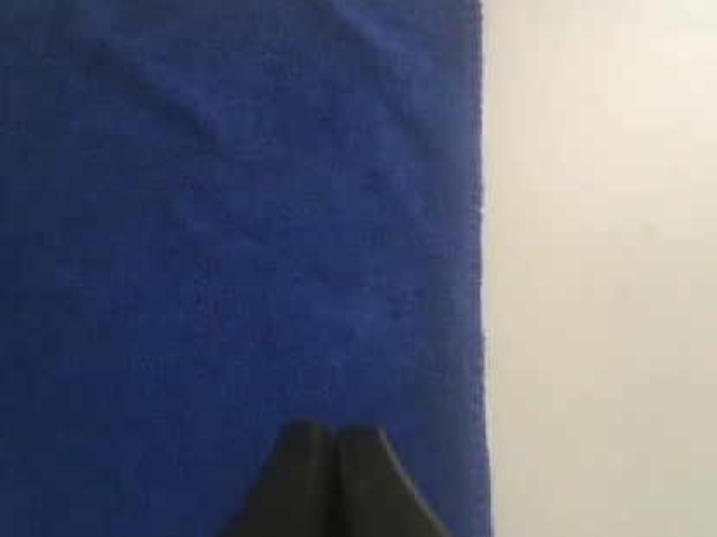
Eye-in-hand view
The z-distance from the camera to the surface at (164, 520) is 9.8 in.
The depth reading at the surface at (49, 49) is 11.4 in.
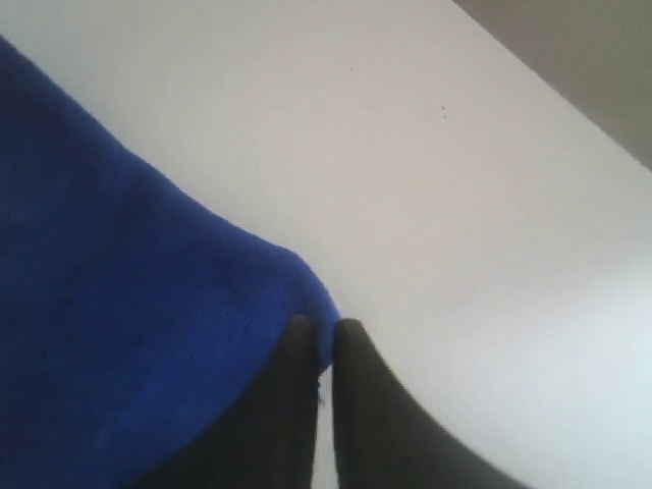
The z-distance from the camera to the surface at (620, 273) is 11.9 in.
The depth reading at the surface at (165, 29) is 9.9 in.
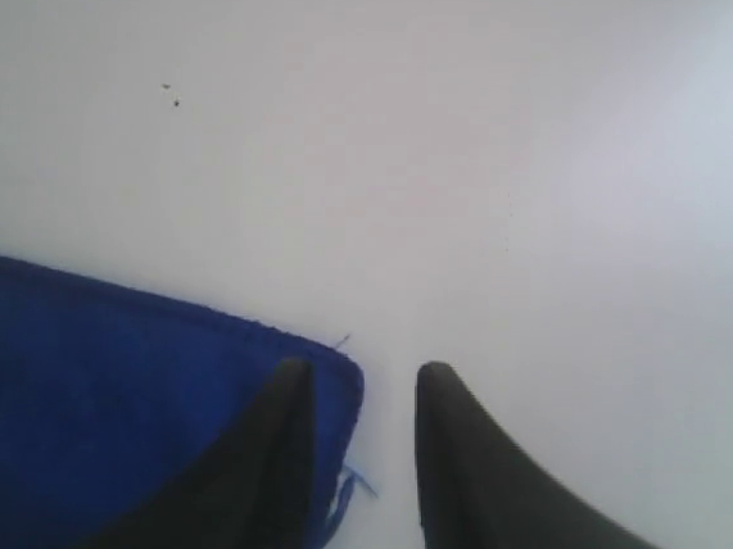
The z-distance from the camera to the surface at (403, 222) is 7.6 in.
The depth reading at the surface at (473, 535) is 2.8 in.
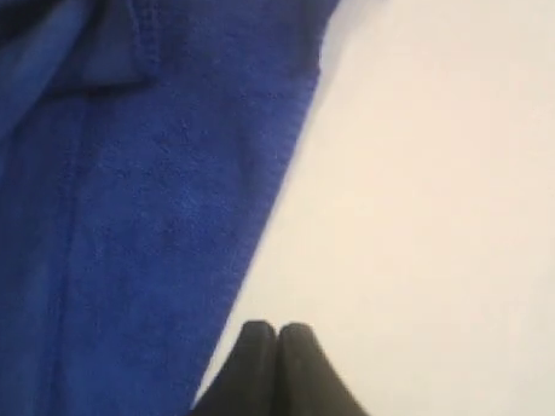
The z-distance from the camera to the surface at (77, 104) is 9.8 in.
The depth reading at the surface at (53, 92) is 9.8 in.
